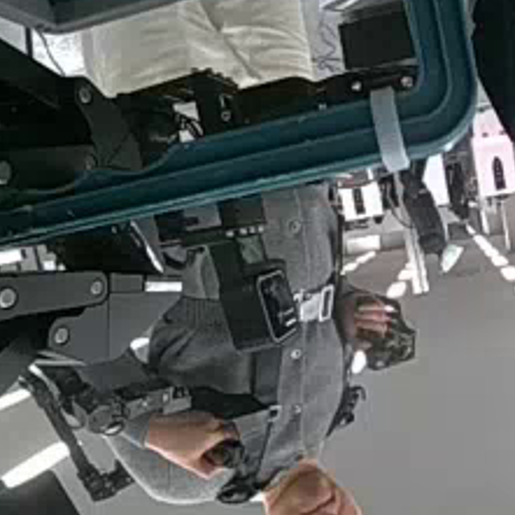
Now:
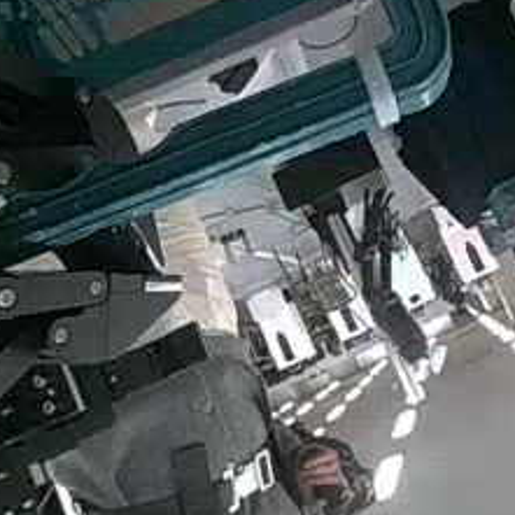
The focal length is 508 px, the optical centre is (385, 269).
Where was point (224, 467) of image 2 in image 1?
[296, 288]
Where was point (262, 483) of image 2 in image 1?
[320, 314]
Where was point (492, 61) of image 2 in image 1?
out of view
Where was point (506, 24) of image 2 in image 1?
out of view
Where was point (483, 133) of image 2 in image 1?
out of view
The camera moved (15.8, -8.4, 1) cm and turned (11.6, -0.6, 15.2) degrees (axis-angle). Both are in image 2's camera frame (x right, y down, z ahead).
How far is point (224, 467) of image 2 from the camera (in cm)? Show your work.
In image 1: (296, 288)
Lens distortion: small
With the camera's turn undone = (296, 288) rotated by (-11.6, 0.6, -15.2) degrees = (321, 415)
Shift in x = 321 - 224 = 97 px
Pixels from centre = 321 - 385 = -64 px
Depth = (focal length * move right - pixels from centre * move ahead) / shift = (508 * 15.8 - (-64) * 1) / 97 = (8026.4 - (-64)) / 97 = 8090.4 / 97 = 83.4 cm
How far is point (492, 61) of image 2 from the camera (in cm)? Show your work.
In image 1: out of view, so can't triangulate
Depth: about 227.8 cm
